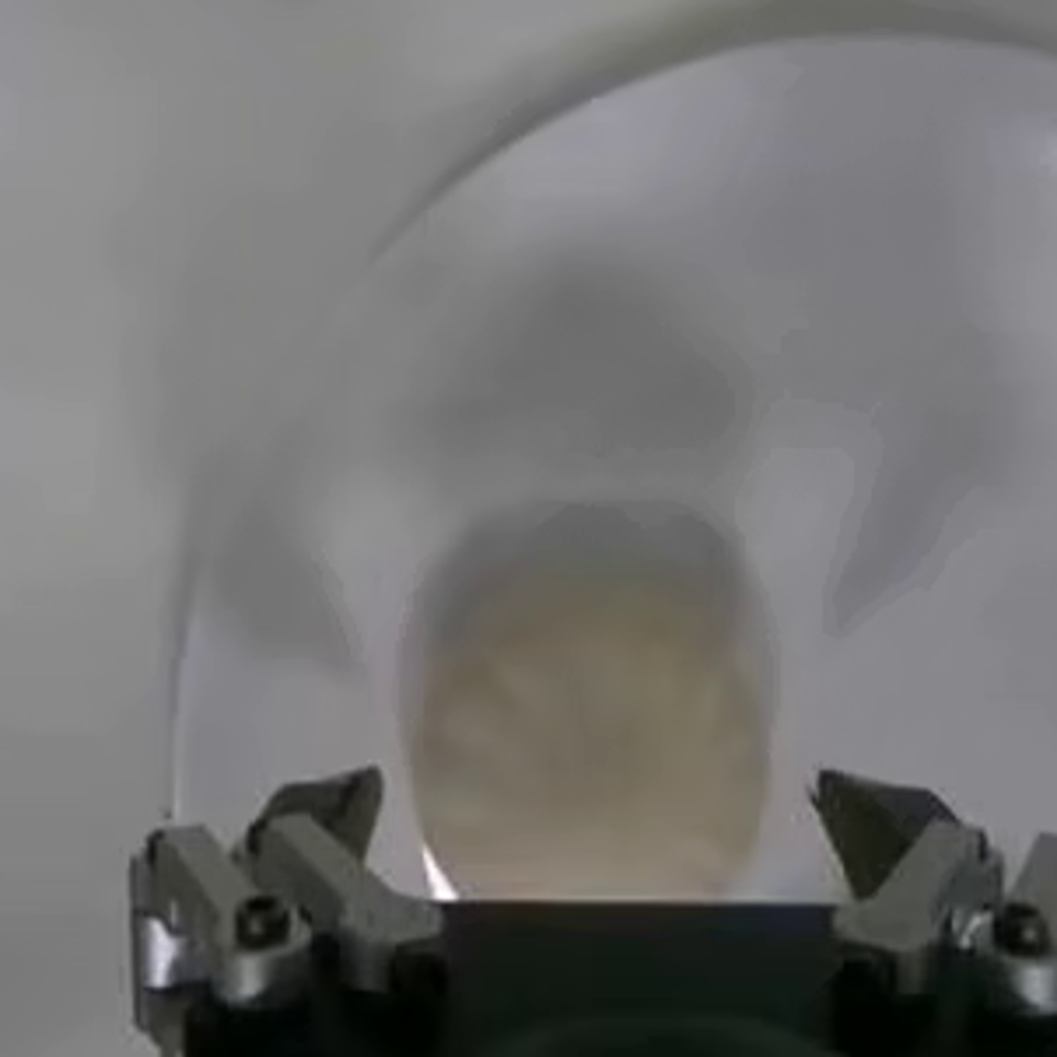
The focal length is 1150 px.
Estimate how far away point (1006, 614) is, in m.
0.269
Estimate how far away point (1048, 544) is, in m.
0.269
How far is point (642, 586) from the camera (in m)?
0.262
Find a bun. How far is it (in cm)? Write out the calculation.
Location: (589, 701)
Opposite edges: (411, 701), (764, 701)
Apparent size = 764 - 411 = 353 px
True size ≈ 8.1 cm
Depth = focal length · true size / apparent size = 1150 · 8.1 / 353 = 26.4 cm
